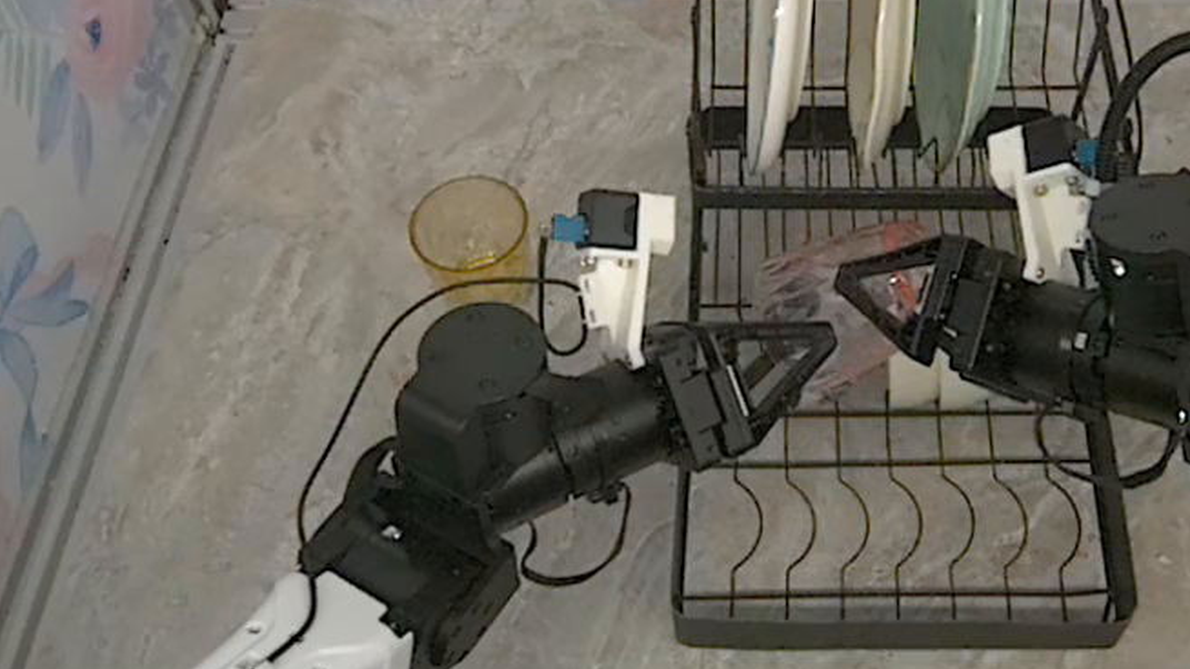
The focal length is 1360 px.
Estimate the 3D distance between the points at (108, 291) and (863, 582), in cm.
64.7
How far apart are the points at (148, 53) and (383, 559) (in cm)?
74.1
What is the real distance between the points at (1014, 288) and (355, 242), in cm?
58.7
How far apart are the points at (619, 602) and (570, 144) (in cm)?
38.9
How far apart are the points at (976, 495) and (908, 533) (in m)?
0.056
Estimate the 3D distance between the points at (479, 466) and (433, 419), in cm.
3.7
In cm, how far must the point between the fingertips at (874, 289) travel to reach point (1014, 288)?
10.4
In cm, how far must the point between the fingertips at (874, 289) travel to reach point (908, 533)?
22.8
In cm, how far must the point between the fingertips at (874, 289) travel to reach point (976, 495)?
23.9
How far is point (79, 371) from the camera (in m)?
1.043
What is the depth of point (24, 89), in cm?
98.3
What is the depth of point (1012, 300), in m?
0.685
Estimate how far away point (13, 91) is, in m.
0.970
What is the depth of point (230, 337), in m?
1.010
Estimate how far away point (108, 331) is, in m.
1.059
